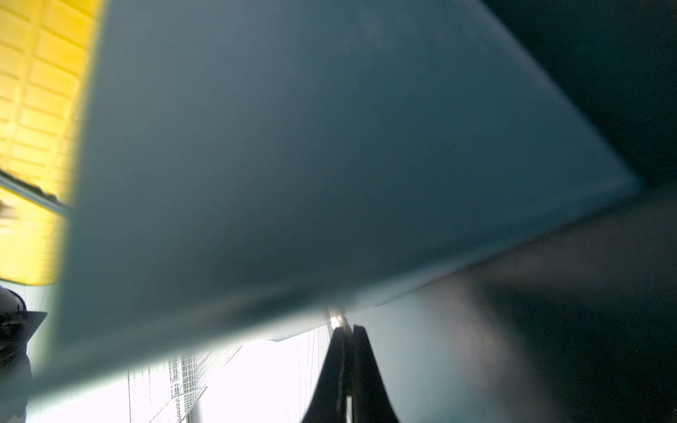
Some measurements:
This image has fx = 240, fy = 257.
| range to pixel 322,385 | 0.066 m |
| distance from pixel 322,385 to pixel 306,394 | 0.557 m |
| depth at pixel 342,357 | 0.076 m |
| pixel 306,394 camera distance | 0.509 m |
